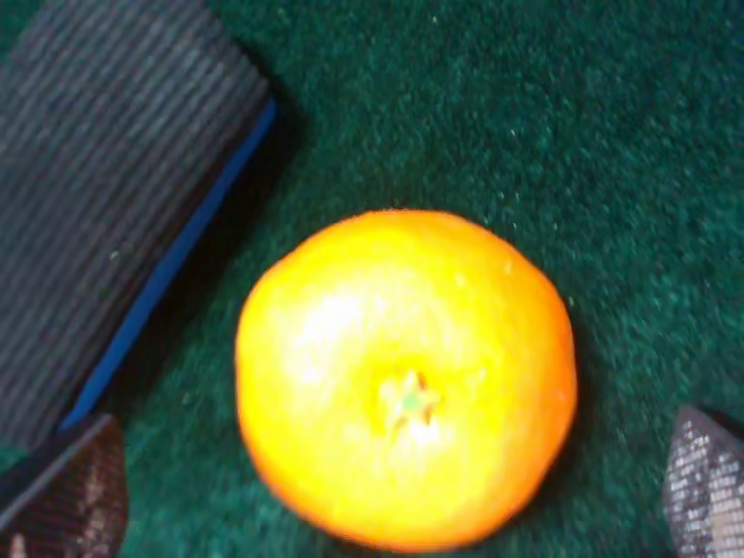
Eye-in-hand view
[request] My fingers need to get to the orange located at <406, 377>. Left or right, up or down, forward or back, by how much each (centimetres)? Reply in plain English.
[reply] 0.2cm to the right, 0.7cm up and 1.7cm forward in the hand's frame.
